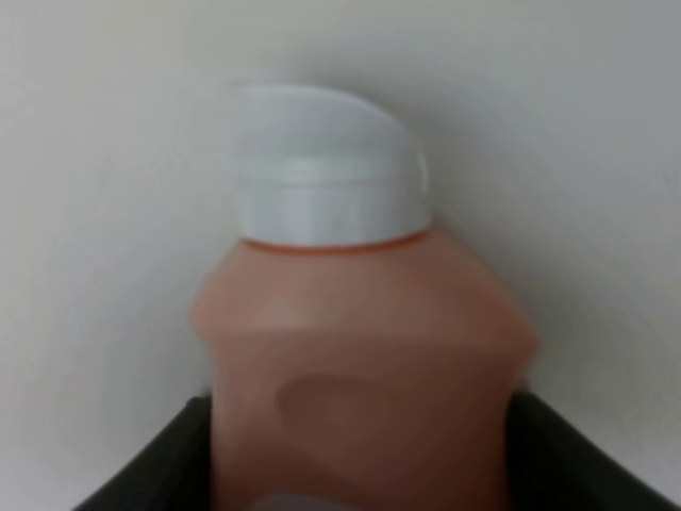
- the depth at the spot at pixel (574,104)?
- approx. 12.8 cm
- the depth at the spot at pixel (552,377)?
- approx. 14.3 cm
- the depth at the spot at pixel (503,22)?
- approx. 12.4 cm
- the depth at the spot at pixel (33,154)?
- approx. 13.1 cm
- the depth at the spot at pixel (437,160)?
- approx. 13.1 cm
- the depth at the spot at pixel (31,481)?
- approx. 15.0 cm
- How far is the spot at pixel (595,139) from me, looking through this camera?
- approx. 12.9 cm
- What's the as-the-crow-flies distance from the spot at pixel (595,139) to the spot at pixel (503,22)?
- approx. 2.9 cm
